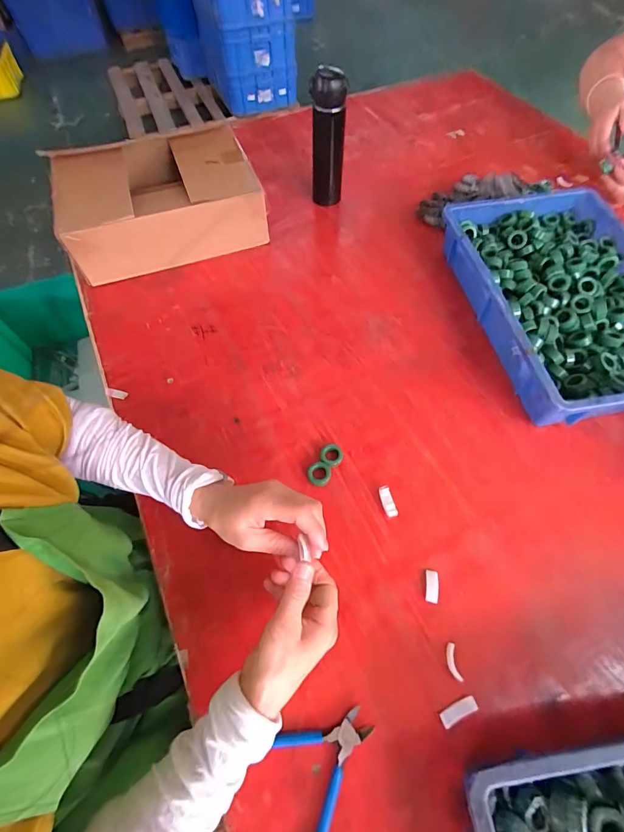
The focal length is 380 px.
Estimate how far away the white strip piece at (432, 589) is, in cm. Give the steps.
Edge pixels: (432, 570), (431, 603)
Actual size: about 4.0 cm
Size in pixels = sqrt((432 - 431)^2 + (603 - 570)^2) = 33 px
Distance = focal length * actual size / size in pixels = 380 * 4.0 / 33 = 46.1 cm
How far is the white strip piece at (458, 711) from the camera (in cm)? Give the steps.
Edge pixels: (441, 722), (475, 701)
Actual size: about 4.1 cm
Size in pixels = sqrt((475 - 441)^2 + (722 - 701)^2) = 40 px
Distance = focal length * actual size / size in pixels = 380 * 4.1 / 40 = 38.9 cm
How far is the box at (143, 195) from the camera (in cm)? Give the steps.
Edge pixels: (53, 226), (264, 192)
Actual size: about 40.7 cm
Size in pixels = sqrt((264 - 53)^2 + (226 - 192)^2) = 214 px
Distance = focal length * actual size / size in pixels = 380 * 40.7 / 214 = 72.3 cm
